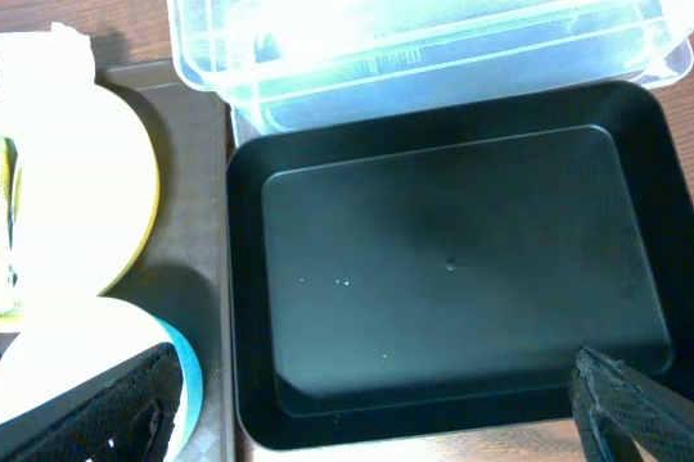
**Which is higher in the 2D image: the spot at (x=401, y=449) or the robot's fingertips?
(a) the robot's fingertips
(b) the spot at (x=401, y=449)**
(a) the robot's fingertips

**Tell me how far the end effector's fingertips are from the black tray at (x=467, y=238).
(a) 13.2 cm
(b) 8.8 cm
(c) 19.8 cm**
(c) 19.8 cm

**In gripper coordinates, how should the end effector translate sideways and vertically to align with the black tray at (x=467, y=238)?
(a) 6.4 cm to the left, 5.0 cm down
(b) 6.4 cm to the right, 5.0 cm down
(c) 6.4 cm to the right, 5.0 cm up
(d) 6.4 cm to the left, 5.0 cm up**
(b) 6.4 cm to the right, 5.0 cm down

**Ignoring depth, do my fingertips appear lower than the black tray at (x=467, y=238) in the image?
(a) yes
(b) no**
(a) yes

